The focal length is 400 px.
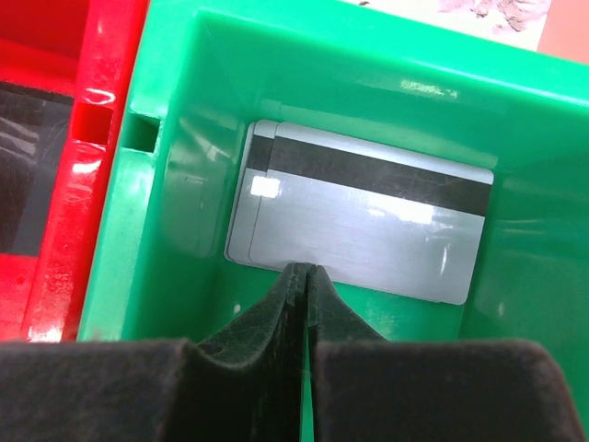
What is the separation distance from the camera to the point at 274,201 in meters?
0.15

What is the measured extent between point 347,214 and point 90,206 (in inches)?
3.68

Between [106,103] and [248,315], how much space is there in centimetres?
5.5

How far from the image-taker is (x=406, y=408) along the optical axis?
3.0 cm

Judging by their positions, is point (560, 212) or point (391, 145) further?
point (391, 145)

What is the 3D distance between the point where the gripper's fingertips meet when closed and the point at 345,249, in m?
0.02

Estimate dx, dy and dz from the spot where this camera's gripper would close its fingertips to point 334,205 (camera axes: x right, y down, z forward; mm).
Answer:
(10, -26, 3)

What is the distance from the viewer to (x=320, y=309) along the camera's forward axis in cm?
9.8

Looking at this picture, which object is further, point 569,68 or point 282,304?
point 282,304

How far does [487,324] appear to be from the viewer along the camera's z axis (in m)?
0.14

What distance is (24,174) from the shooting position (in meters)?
0.16

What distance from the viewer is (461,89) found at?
3.37 inches

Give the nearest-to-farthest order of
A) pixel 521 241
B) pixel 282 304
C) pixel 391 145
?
pixel 282 304, pixel 521 241, pixel 391 145

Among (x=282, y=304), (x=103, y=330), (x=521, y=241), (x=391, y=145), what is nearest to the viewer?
(x=103, y=330)

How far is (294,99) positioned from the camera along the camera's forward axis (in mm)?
121

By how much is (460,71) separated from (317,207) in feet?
0.26

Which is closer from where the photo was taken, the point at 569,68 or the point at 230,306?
the point at 569,68

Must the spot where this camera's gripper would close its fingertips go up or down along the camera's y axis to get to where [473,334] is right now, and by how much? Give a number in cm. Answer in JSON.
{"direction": "down", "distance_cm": 2.3}

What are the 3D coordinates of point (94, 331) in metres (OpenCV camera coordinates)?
(-0.038, 0.021, 0.079)

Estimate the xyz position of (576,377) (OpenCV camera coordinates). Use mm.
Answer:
(69, 38, 92)

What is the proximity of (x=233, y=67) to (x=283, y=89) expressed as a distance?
17mm

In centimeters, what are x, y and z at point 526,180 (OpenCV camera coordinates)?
(7.9, -1.4, 12.9)

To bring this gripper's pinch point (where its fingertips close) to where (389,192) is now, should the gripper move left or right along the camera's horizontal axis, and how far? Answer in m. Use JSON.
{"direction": "right", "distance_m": 0.032}

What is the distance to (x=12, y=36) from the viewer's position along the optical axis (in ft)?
0.48

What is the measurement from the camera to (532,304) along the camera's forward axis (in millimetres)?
115

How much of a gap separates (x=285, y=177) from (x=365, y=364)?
124 mm
